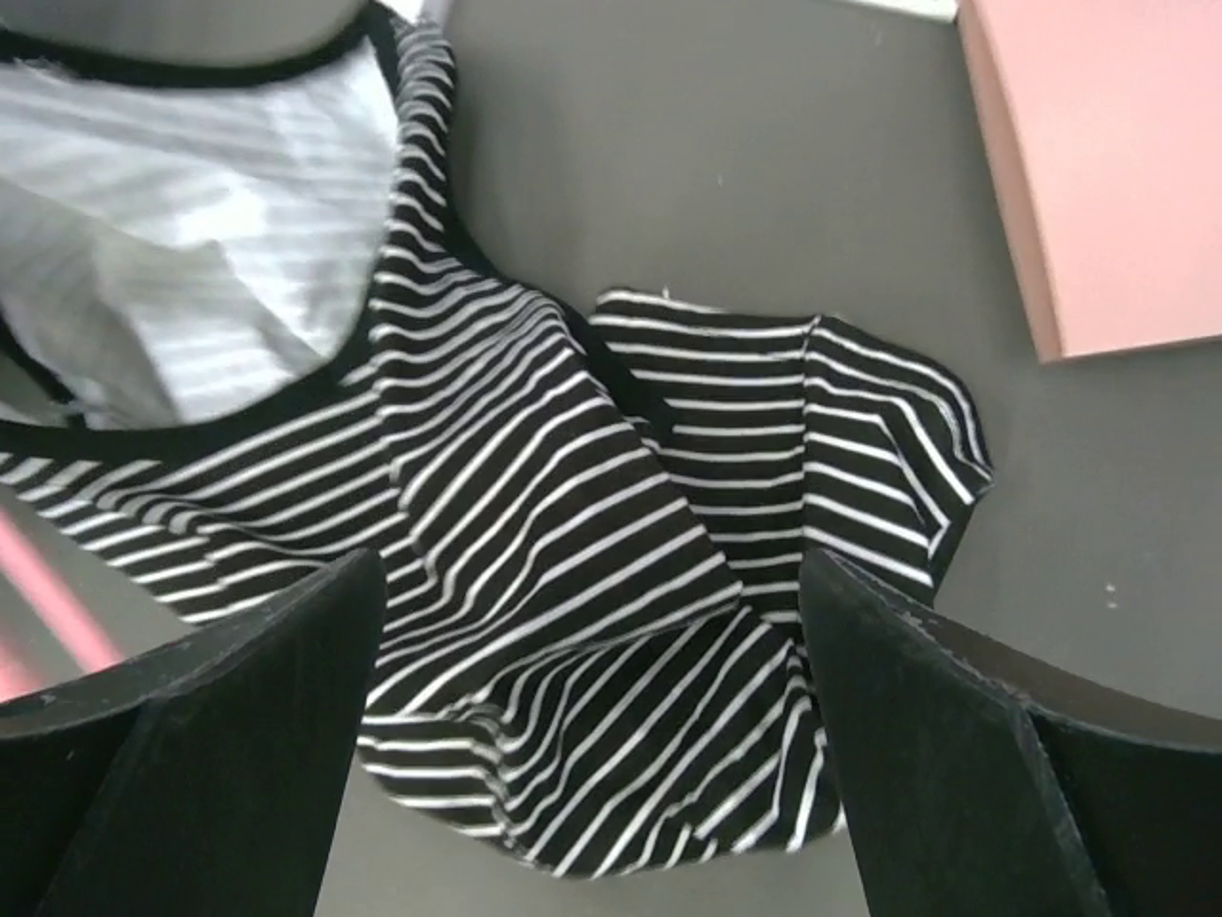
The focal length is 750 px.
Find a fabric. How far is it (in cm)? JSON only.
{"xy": [239, 195], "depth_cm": 26.6}
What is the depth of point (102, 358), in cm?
27.7
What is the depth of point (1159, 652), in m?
0.222
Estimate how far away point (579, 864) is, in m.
0.213
